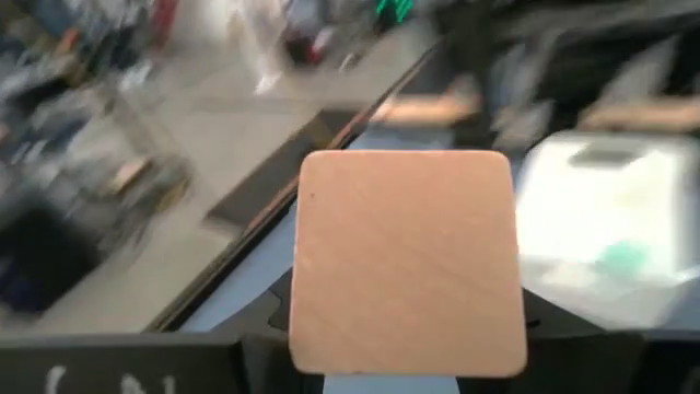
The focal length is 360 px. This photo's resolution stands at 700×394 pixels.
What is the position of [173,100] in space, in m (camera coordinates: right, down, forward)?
(-2.234, -1.249, 4.385)

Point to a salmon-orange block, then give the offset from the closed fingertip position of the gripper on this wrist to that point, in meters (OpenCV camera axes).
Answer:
(405,263), offset (-0.001, -0.009, -0.050)

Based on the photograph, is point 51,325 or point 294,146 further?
point 294,146

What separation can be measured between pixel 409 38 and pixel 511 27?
4.129 m

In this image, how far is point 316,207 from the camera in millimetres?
63

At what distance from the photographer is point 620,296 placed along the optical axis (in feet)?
0.929

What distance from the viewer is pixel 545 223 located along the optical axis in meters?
0.323

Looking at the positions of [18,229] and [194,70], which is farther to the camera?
[194,70]

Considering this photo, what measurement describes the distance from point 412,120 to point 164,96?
467.5 cm

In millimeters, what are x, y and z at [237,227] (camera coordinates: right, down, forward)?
(-673, 156, 2075)

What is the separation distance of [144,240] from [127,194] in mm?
597

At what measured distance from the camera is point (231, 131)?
325.1 centimetres

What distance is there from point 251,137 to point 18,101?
146.4 cm

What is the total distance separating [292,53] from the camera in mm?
3905

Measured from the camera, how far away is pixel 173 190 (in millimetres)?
2644

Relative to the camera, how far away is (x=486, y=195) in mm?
62

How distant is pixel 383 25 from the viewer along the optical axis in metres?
4.086
